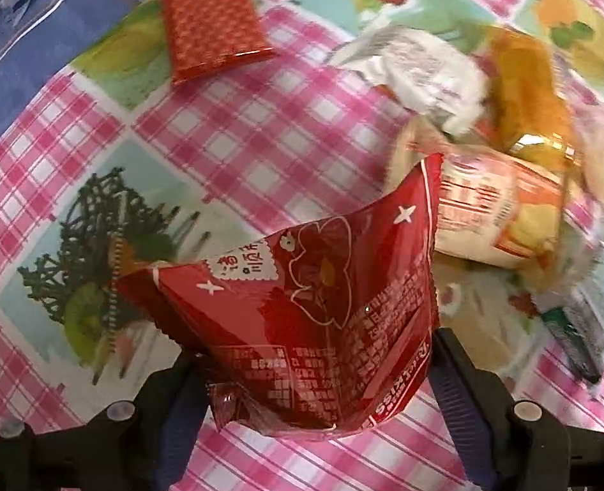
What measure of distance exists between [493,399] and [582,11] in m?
0.365

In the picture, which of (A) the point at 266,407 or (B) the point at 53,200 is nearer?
(A) the point at 266,407

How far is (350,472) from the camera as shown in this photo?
15.4 cm

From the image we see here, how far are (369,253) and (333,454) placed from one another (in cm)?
11.3

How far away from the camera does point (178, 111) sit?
18.7 centimetres

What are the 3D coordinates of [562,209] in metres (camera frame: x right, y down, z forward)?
(0.132, -0.017, 0.168)

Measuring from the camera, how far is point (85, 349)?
15.6 cm

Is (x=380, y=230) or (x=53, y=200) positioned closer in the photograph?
(x=380, y=230)

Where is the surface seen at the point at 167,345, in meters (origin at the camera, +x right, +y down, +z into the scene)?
(-0.059, 0.044, 0.161)

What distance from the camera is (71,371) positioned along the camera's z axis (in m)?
0.152

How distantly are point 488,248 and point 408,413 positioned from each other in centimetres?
8.3

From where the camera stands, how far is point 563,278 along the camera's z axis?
0.164 m

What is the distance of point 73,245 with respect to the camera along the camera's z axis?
16.6 centimetres

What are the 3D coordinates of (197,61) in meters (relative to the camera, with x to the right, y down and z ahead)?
(-0.055, -0.095, 0.184)

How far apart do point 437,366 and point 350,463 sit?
3.44 inches

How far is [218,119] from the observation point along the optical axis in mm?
188

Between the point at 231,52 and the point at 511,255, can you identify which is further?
the point at 231,52

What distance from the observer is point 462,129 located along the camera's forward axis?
183 millimetres

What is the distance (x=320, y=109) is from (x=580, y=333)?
0.582ft

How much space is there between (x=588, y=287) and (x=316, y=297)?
158 millimetres

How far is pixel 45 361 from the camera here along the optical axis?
152mm

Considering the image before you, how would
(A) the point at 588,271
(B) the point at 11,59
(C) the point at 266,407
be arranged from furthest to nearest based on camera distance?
(B) the point at 11,59 > (A) the point at 588,271 > (C) the point at 266,407

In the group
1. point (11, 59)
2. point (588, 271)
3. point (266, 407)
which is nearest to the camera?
point (266, 407)
